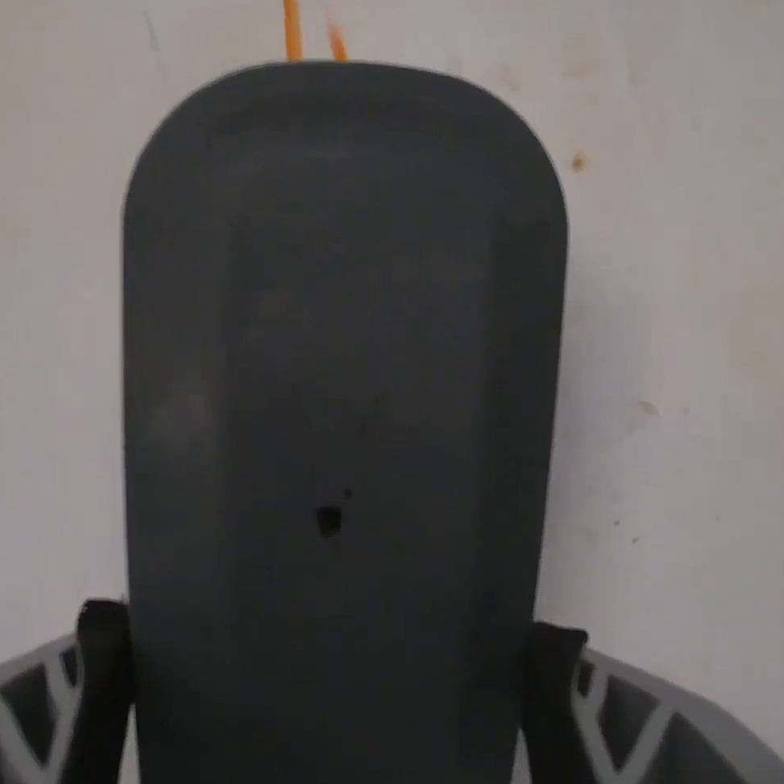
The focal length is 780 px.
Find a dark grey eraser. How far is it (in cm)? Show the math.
Location: (337, 437)
Endpoints: (125, 481), (547, 481)
Size in pixels = 547 - 125 = 422 px
Actual size ≈ 5.8 cm
Depth = focal length × actual size / size in pixels = 780 × 5.8 / 422 = 10.7 cm
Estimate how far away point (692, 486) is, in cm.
13.9
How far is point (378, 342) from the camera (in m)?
0.099
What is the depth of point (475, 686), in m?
0.111
